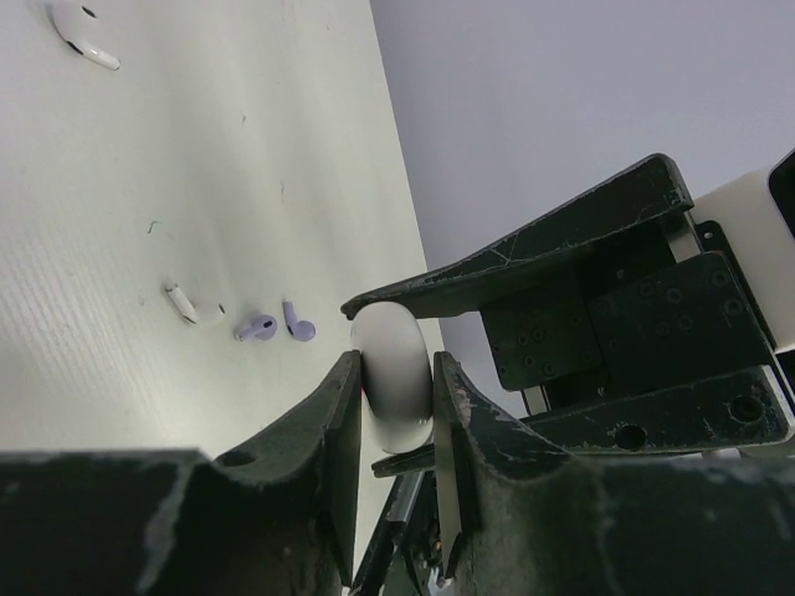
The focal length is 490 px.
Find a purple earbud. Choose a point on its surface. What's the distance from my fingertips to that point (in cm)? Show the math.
Where the fingertips would meet: pixel (397, 359), depth ≈ 14.9 cm
Purple earbud: pixel (302, 329), depth ≈ 34.7 cm
Forward = object depth - fingertip depth = 34.7 - 14.9 = 19.8 cm
Right of the fingertips ≈ -7.1 cm
Down from the fingertips ≈ 0.4 cm
Total distance = √(forward² + right² + down²) = √(19.8² + (-7.1)² + 0.4²) = 21.0 cm
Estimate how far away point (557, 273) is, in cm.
19.6
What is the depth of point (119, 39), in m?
0.235
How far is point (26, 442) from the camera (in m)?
0.171
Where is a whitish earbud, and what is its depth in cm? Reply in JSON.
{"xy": [76, 21], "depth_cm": 20.2}
